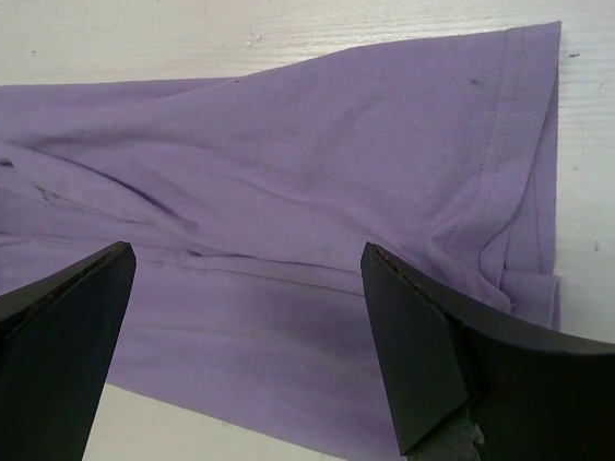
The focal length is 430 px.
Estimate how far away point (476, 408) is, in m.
0.07
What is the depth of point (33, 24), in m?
0.32
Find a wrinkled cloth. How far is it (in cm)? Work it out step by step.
Location: (249, 187)
Endpoints: (228, 78), (265, 432)
Size in pixels = √((265 − 228)² + (432 − 78)²) = 356 px
Real size ≈ 21.4 cm
Distance from the camera = focal length × real size / size in pixels = 430 × 21.4 / 356 = 25.8 cm
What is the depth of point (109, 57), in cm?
29.0
